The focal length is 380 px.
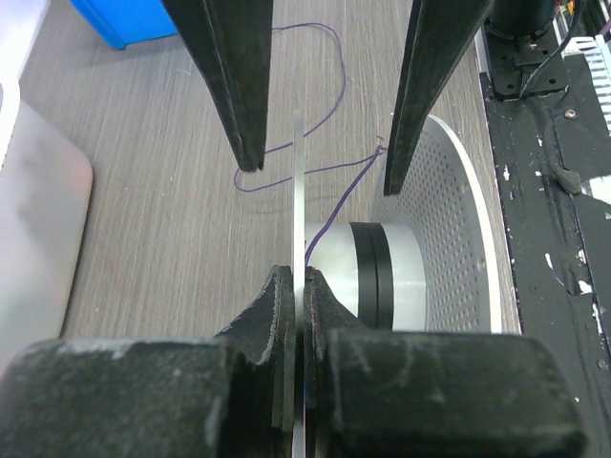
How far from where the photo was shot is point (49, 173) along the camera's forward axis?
406 mm

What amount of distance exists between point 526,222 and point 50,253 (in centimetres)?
48.7

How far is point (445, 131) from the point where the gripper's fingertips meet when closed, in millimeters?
84

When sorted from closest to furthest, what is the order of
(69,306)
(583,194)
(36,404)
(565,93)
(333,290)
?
(36,404) < (333,290) < (583,194) < (565,93) < (69,306)

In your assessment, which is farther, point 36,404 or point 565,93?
point 565,93

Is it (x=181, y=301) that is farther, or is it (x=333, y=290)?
(x=181, y=301)

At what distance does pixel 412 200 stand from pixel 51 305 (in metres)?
0.398

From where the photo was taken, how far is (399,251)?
18.6 centimetres

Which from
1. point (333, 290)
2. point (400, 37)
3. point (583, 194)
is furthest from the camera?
point (400, 37)

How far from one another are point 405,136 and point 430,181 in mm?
59

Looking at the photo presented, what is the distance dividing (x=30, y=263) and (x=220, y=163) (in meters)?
0.224

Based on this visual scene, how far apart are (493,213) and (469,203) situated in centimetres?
25.7

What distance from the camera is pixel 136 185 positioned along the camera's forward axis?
476 mm

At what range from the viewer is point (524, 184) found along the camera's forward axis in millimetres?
364

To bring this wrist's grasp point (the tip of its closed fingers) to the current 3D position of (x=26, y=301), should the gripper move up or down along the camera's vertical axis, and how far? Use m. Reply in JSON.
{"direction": "down", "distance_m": 0.051}

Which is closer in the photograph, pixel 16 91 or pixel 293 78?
pixel 16 91

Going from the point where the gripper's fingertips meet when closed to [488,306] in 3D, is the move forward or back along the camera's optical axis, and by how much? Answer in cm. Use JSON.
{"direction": "back", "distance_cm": 3.1}

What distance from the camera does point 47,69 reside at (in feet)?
2.014

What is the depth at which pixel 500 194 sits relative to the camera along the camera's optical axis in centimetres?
36.7

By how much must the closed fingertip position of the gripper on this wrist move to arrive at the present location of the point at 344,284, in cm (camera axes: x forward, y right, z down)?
(2.9, 2.1, 0.7)

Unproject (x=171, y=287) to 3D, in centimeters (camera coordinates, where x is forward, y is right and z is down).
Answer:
(41.1, -14.8, 6.2)

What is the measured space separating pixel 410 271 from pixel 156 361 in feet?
0.522

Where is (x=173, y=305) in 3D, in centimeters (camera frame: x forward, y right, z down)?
(40.2, -14.3, 8.1)

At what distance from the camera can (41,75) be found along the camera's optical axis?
24.03 inches

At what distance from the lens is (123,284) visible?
426mm

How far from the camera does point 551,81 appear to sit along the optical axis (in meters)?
0.394

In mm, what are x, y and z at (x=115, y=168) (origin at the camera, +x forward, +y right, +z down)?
(495, -253, -83)
